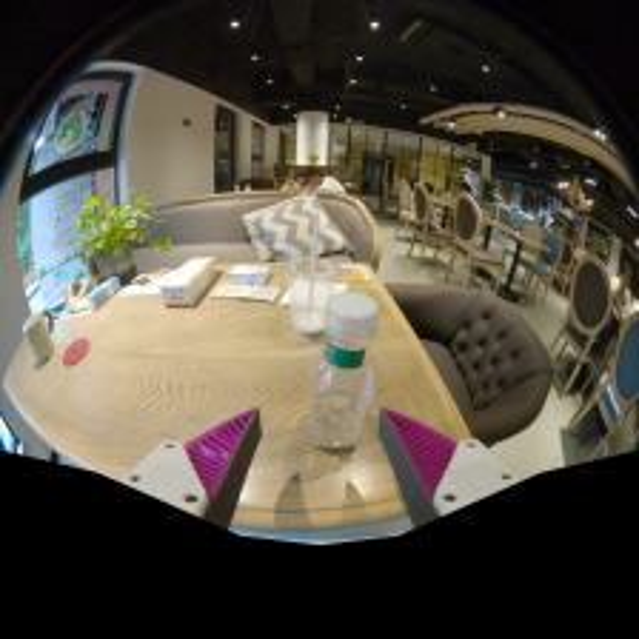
> Report the depth value at the potted green plant seen at (126, 221).
[A] 22.9 cm
[B] 109.1 cm
[C] 50.0 cm
[D] 238.2 cm
[C]
> Tell me if the small bottle seen at (343, 383) would slide into a 10 cm opening without touching the sides.
[A] Yes
[B] No
[A]
> Could you estimate how far the small bottle seen at (343, 383) is from the camera?
[A] 19.7 cm
[B] 10.9 cm
[A]
